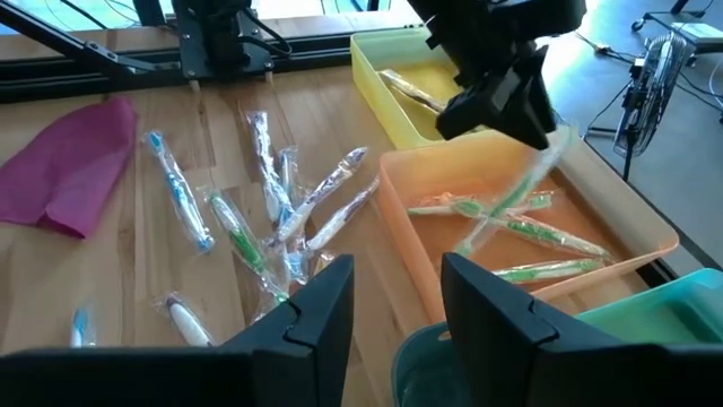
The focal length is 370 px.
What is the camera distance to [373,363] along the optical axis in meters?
0.31

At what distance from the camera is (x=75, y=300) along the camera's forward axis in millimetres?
316

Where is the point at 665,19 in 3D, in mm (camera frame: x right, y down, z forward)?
(2336, -1439, 2854)

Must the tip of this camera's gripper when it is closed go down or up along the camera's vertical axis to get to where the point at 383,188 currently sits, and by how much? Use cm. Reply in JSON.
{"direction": "up", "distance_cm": 3.3}

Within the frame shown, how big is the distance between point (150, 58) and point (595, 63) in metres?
2.83

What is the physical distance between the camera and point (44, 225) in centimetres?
35.9

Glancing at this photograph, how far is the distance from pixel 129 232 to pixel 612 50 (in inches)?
127.79

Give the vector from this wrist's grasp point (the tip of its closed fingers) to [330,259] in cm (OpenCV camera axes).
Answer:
(-4.8, 3.6, 24.6)

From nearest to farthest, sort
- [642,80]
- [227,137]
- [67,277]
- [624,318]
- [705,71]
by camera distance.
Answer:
[67,277] < [624,318] < [227,137] < [642,80] < [705,71]

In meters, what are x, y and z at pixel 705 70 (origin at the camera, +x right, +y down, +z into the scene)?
(2.441, -0.957, 2.634)

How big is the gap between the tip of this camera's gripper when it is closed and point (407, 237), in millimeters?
239

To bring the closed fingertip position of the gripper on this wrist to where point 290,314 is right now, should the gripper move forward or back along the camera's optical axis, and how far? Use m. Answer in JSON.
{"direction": "back", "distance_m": 0.042}

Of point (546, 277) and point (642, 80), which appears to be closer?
point (546, 277)

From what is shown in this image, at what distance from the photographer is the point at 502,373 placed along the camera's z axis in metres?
0.07

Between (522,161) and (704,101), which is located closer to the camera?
(522,161)

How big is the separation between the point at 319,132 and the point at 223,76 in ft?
0.56

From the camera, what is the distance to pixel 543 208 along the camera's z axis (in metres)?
0.43

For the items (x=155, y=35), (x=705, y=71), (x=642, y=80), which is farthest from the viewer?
(x=705, y=71)

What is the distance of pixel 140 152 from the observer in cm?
43.4

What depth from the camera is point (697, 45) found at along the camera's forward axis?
2623 millimetres

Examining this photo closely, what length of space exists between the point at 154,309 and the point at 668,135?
2.64 metres

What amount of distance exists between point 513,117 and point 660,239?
208 millimetres

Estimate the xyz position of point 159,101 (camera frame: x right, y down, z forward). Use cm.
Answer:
(-28.6, -13.9, 49.6)

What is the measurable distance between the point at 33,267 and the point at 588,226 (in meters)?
0.57

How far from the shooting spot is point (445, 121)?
0.946 ft

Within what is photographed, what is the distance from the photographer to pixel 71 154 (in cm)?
41.2

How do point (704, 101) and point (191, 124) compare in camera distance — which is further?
point (704, 101)
